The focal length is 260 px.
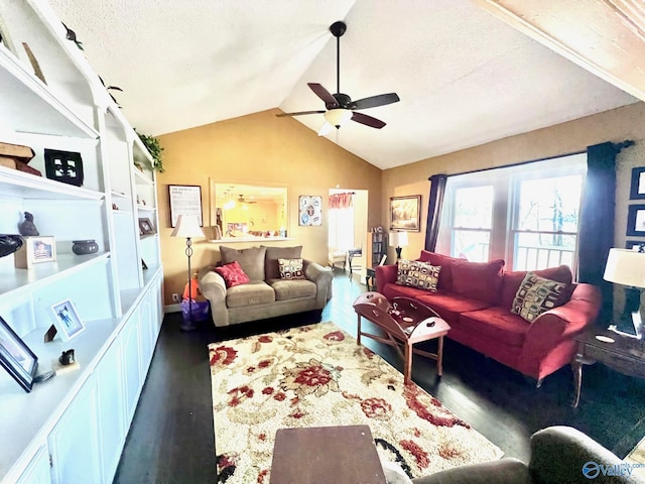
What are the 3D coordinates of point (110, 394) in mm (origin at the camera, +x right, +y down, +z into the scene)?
(-1158, 833, 1438)

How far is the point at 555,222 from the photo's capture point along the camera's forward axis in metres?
3.07

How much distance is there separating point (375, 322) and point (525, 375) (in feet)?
4.38

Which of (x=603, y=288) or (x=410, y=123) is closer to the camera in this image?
(x=603, y=288)

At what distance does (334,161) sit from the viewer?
5.02 metres

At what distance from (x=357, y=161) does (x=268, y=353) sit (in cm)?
392

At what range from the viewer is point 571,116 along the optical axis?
2643 millimetres

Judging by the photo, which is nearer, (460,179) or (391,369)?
(391,369)

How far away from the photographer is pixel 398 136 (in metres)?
4.06

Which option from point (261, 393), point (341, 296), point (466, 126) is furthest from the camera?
point (341, 296)

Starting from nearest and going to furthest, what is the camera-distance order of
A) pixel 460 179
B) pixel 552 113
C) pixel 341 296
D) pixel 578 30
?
pixel 578 30 → pixel 552 113 → pixel 460 179 → pixel 341 296

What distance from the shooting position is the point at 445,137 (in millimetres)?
3703

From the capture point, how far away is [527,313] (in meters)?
2.53

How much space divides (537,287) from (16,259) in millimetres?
3846

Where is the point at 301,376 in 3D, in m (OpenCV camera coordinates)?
(-0.18, 1.20, 2.34)

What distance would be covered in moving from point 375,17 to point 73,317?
10.2 feet

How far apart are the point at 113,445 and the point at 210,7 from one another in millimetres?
2739

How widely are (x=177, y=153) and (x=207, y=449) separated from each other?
371cm

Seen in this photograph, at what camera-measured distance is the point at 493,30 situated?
210 cm

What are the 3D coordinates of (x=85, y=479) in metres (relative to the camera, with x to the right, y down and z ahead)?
(-1.02, 1.02, 1.13)

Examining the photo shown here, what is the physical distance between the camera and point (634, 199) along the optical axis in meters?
2.31

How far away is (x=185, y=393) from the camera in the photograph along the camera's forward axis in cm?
214

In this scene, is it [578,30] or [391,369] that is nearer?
[578,30]
